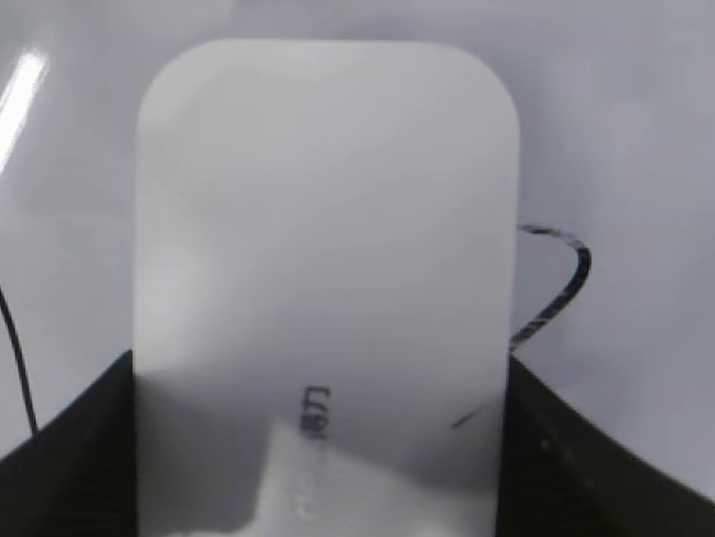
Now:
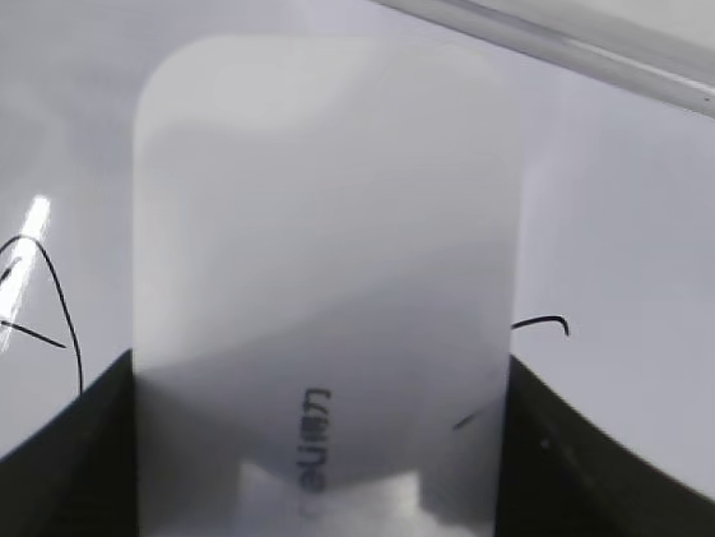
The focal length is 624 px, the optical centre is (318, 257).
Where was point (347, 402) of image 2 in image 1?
moved
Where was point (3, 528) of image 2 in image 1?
on the gripper
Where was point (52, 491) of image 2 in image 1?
on the gripper
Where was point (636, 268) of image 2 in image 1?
out of view
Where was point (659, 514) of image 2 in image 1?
on the gripper
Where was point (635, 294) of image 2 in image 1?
out of view
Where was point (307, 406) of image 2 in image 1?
moved
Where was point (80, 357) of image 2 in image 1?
hidden
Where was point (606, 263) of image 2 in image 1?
out of view
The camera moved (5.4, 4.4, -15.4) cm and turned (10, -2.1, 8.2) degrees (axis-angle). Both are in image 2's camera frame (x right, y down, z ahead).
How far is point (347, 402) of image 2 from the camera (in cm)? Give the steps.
Match in image 1: it moved, so can't triangulate
Estimated depth ≈ 11.1 cm
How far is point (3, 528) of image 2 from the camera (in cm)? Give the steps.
Match in image 1: it moves with the camera, so can't triangulate
Estimated depth ≈ 6.6 cm
